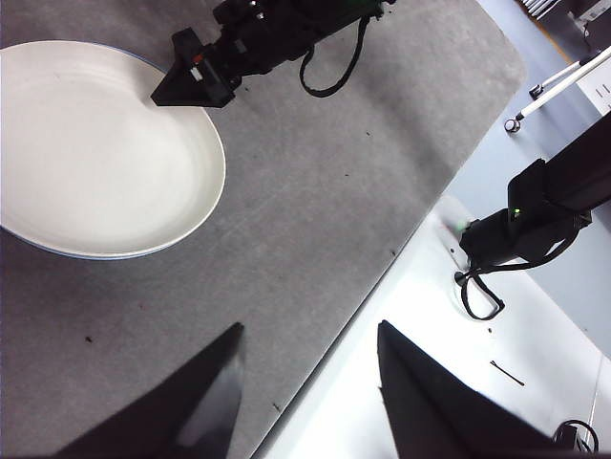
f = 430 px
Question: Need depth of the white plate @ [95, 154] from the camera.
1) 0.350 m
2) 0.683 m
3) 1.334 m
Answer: 1)

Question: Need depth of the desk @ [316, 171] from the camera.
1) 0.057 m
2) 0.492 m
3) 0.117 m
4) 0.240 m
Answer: 2)

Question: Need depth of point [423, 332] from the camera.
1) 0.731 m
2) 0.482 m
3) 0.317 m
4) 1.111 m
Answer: 2)

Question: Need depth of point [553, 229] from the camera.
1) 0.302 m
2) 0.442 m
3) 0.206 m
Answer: 2)

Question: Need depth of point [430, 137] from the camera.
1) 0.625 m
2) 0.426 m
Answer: 1)

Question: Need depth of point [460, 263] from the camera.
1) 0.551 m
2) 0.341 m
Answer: 1)

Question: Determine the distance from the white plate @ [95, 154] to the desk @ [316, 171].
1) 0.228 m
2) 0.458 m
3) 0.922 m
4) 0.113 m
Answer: 1)

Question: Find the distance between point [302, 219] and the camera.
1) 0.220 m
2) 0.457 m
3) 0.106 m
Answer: 2)

